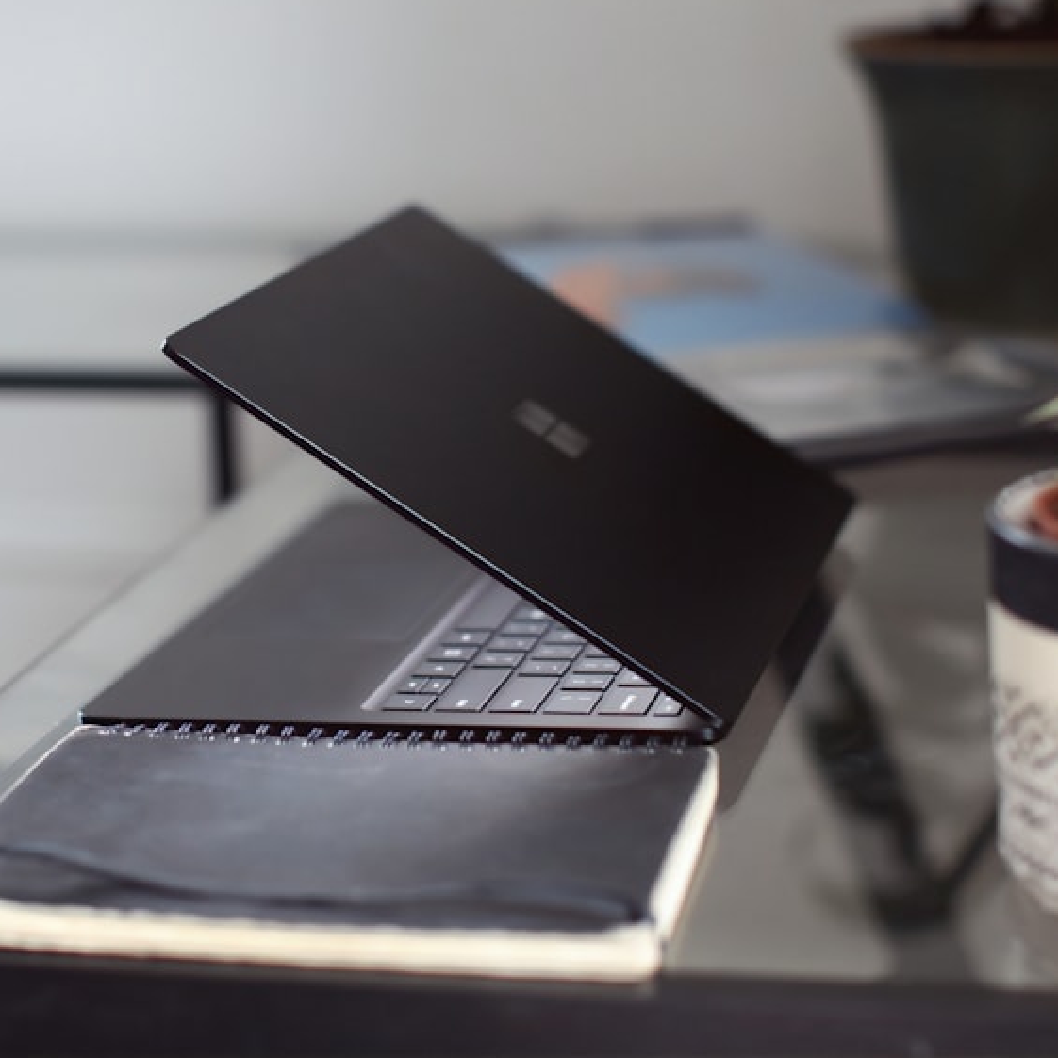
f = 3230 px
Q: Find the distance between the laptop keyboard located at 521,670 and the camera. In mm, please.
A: 1161mm
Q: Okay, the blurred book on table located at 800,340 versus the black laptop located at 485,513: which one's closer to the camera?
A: the black laptop
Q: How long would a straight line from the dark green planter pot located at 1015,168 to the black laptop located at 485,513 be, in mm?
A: 673mm
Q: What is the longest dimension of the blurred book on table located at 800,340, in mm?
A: 285mm
